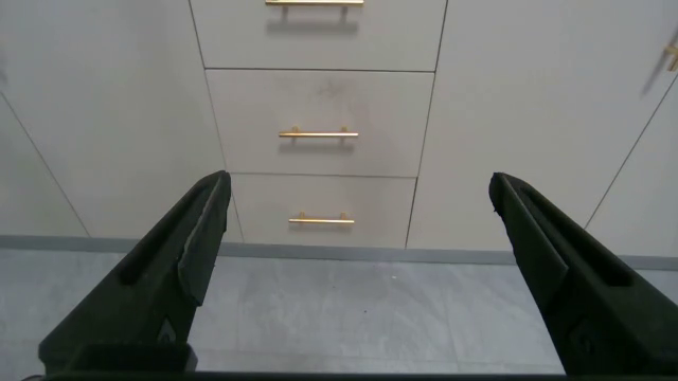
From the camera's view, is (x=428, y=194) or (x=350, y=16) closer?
(x=350, y=16)

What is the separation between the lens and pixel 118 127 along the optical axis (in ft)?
2.30

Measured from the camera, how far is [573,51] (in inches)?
22.55

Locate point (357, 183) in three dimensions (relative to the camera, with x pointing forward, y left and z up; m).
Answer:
(0.751, -0.044, 0.015)

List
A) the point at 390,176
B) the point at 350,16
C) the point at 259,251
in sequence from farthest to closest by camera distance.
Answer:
the point at 259,251, the point at 390,176, the point at 350,16

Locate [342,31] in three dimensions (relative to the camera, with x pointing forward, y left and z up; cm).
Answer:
(56.0, -1.0, 25.7)

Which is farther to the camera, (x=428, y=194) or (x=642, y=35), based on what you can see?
(x=428, y=194)

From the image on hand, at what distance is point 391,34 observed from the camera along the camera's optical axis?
0.56 m

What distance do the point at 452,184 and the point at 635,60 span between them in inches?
14.45

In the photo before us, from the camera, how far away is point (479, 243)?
0.87 metres

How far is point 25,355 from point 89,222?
314 mm

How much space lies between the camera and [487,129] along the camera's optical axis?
2.185ft

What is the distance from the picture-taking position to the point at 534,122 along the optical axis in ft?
2.15

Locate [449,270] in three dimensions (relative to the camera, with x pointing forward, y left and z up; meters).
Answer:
(0.923, -0.299, -0.212)

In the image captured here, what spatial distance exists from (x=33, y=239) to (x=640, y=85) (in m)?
1.52

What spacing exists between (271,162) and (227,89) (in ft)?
0.56

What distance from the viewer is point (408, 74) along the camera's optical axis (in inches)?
23.63

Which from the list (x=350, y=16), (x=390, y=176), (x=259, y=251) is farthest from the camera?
(x=259, y=251)

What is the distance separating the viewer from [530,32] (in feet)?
1.82

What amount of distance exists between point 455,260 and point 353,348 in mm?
367

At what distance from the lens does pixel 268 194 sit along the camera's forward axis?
0.78 meters

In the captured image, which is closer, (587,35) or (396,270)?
(587,35)

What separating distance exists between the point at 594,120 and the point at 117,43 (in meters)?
0.88
